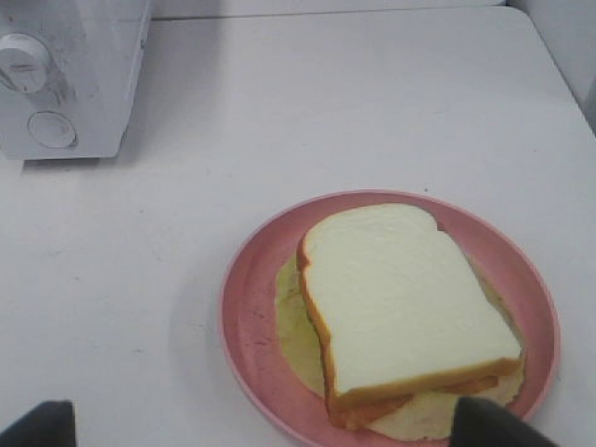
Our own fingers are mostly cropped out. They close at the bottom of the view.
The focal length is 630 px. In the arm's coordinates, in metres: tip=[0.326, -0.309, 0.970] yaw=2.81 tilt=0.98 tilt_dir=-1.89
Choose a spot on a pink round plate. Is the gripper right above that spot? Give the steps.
Pink round plate: pixel (250, 344)
Where the gripper would land: below the picture
Error right in the picture ≈ -0.006 m
Error up in the picture ≈ 0.160 m
Picture right, in the arm's axes = (cos(yaw), sin(yaw)) = (cos(2.81), sin(2.81)) = (-0.946, 0.326)
Picture up, in the arm's axes = (-sin(yaw), cos(yaw)) = (-0.326, -0.946)
Move = error right * picture right + error up * picture up = -0.006 * (-0.946, 0.326) + 0.160 * (-0.326, -0.946) = (-0.046, -0.153) m
Target = tip + move = (0.326, -0.309) + (-0.046, -0.153) = (0.280, -0.462) m
Length of the move = sqrt((-0.046)^2 + (-0.153)^2) = 0.160 m
Lined up (within 0.02 m)? 0.160 >= 0.02, so no
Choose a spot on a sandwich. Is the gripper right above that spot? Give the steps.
Sandwich: pixel (402, 306)
Where the gripper would land: below the picture
Error right in the picture ≈ 0.084 m
Error up in the picture ≈ 0.157 m
Picture right, in the arm's axes = (cos(yaw), sin(yaw)) = (cos(2.81), sin(2.81)) = (-0.946, 0.326)
Picture up, in the arm's axes = (-sin(yaw), cos(yaw)) = (-0.326, -0.946)
Move = error right * picture right + error up * picture up = 0.084 * (-0.946, 0.326) + 0.157 * (-0.326, -0.946) = (-0.131, -0.121) m
Target = tip + move = (0.326, -0.309) + (-0.131, -0.121) = (0.195, -0.430) m
Length of the move = sqrt((-0.131)^2 + (-0.121)^2) = 0.178 m
Lined up (within 0.02 m)? 0.178 >= 0.02, so no
